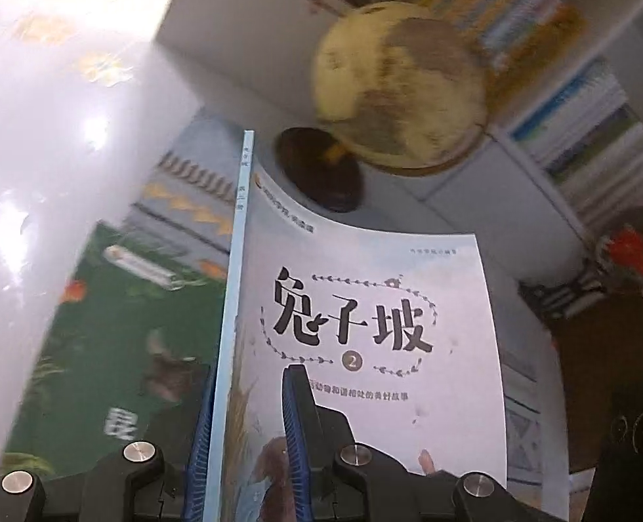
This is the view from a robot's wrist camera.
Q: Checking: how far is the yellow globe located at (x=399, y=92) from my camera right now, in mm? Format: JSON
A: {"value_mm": 345}
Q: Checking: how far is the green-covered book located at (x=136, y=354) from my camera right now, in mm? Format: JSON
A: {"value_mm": 216}
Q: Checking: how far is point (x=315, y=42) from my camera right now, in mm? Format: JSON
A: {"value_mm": 484}
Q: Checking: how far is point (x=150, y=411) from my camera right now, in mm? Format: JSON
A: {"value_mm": 204}
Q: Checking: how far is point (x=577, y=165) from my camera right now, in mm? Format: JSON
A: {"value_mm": 623}
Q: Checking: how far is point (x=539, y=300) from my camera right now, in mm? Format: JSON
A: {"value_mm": 776}
